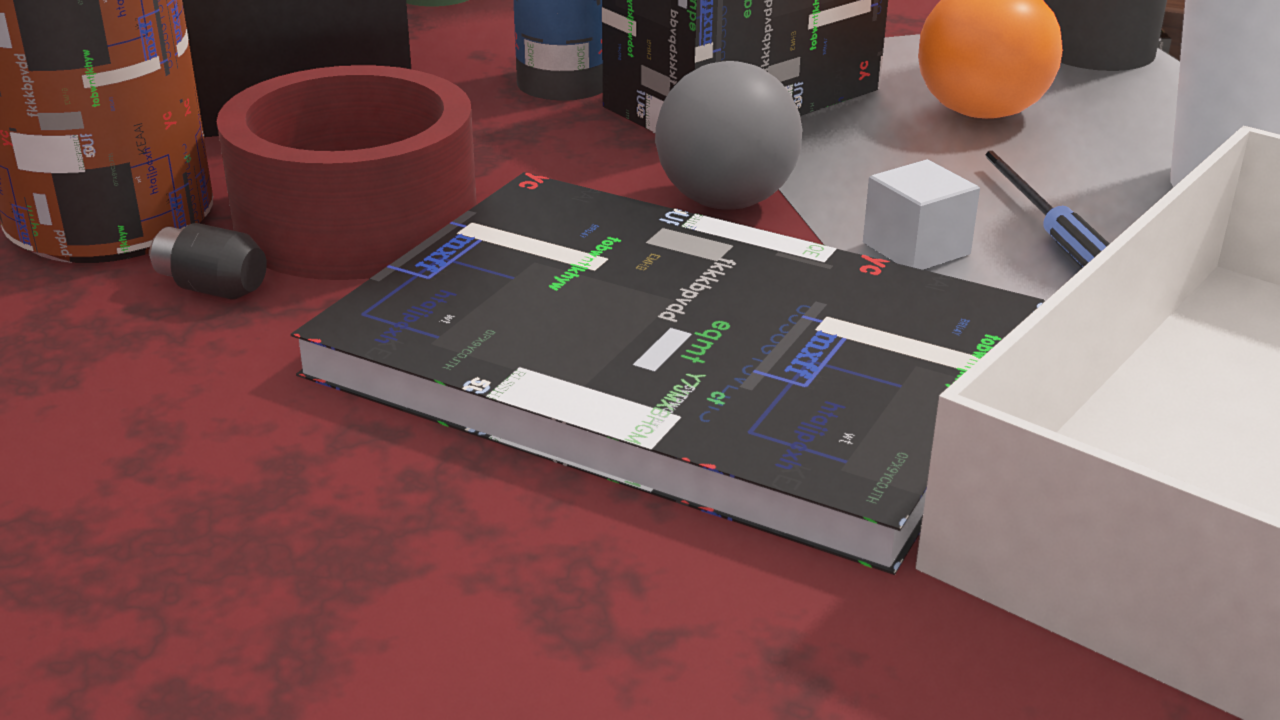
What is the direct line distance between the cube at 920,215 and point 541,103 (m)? 0.227 m.
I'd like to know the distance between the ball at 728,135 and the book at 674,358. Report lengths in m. 0.127 m.
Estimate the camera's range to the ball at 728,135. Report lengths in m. 0.576 m.
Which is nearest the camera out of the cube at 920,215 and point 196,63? The cube at 920,215.
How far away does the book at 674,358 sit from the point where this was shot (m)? 0.485 m.
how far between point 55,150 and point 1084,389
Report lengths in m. 0.371 m.
